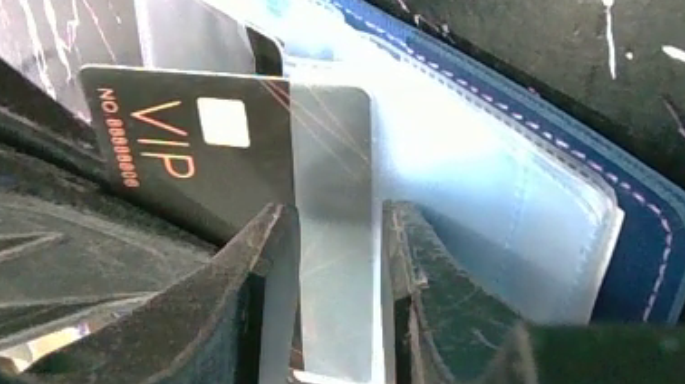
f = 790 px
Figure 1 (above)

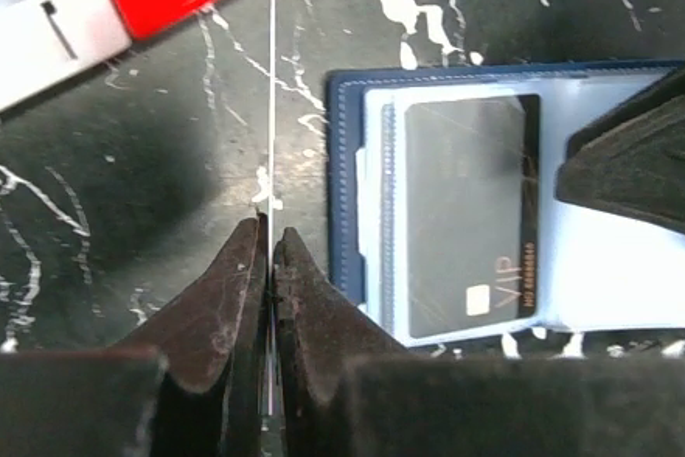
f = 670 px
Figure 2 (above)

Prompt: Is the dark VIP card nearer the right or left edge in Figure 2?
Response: right

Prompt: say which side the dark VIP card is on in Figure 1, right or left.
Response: left

